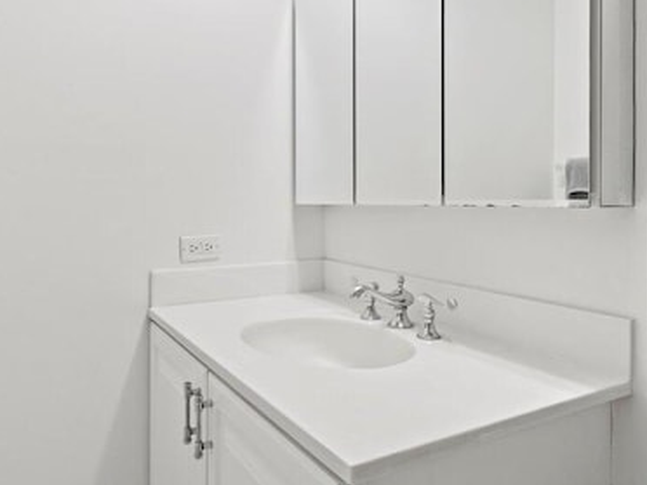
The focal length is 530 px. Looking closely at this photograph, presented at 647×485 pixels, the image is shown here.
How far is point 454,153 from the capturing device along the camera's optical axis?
48.3 inches

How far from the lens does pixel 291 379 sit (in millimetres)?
1001

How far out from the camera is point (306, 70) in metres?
1.73

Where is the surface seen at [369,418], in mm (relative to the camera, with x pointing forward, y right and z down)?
(849, 69, 269)

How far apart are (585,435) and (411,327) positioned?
48 cm

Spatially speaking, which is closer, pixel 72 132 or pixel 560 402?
pixel 560 402

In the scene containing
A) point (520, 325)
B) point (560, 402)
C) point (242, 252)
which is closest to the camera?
point (560, 402)

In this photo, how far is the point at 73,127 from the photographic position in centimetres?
145

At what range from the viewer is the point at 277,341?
151 centimetres

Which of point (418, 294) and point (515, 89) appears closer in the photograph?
point (515, 89)

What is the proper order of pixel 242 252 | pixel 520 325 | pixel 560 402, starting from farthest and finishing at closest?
pixel 242 252 > pixel 520 325 > pixel 560 402

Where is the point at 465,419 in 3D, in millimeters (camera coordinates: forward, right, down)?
(856, 217, 271)

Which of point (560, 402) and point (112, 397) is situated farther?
point (112, 397)

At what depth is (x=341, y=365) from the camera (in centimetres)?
147

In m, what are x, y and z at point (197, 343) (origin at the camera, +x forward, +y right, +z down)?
(1.23, -0.29, 0.23)

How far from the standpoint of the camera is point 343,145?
159 centimetres

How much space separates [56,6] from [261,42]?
2.05ft

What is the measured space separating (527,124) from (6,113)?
130cm

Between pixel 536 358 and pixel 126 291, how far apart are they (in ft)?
3.64

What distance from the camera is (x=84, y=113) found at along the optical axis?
57.6 inches

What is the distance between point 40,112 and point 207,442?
0.98m

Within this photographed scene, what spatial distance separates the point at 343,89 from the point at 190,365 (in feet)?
2.94

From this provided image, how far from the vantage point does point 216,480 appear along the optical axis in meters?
1.13
